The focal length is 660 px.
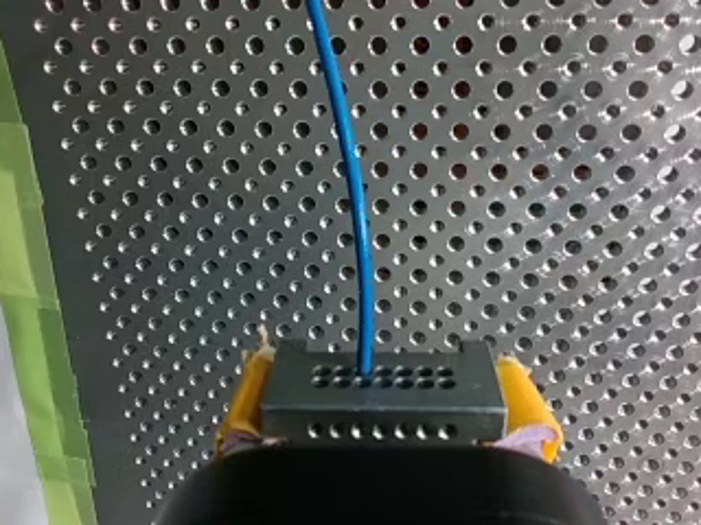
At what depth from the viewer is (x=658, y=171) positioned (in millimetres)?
318

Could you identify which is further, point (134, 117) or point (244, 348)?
point (244, 348)

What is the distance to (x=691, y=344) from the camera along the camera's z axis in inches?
13.88

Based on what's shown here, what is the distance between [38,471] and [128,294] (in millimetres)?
180

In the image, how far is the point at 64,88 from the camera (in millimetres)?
354

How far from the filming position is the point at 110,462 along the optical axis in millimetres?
466

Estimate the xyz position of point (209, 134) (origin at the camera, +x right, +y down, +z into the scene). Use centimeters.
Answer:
(-7.4, -6.7, 35.0)

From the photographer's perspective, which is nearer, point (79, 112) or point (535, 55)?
point (535, 55)

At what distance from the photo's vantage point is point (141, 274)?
1.294 ft

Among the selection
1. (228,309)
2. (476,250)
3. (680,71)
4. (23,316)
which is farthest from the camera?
(23,316)

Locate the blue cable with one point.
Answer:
(351, 187)

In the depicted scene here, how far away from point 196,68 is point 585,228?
214mm

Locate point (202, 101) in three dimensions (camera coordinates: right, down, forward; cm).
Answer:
(-7.5, -8.2, 34.3)

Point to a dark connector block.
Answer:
[384,407]

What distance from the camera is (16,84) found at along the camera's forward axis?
35.7 centimetres

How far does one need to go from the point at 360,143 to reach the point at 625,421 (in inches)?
8.79

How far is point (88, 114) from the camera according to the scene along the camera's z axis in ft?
1.172

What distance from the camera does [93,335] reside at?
42.0cm

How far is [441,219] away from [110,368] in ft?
0.774
